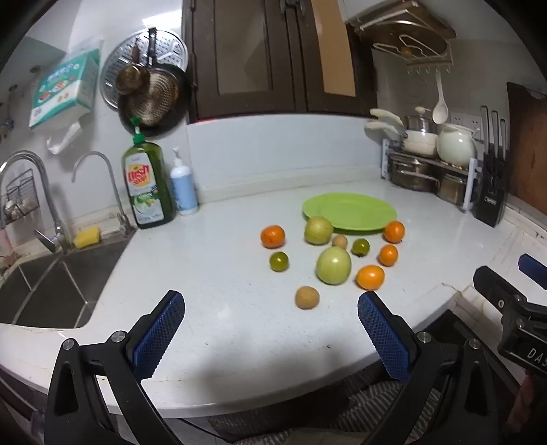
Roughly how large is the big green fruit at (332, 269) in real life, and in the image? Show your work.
True span: about 4.9 cm
Opposite edges: (330, 284), (337, 246)
Apparent span = sqrt((337 - 330)^2 + (284 - 246)^2) = 39 px
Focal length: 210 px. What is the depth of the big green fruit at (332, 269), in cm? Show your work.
Distance from the camera = focal length * true span / apparent span = 210 * 4.9 / 39 = 26.4 cm
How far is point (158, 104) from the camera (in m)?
0.429
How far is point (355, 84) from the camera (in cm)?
66.4
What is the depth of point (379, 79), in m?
0.634
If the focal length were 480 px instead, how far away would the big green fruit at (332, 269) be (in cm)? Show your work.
Distance from the camera = focal length * true span / apparent span = 480 * 4.9 / 39 = 60.3 cm
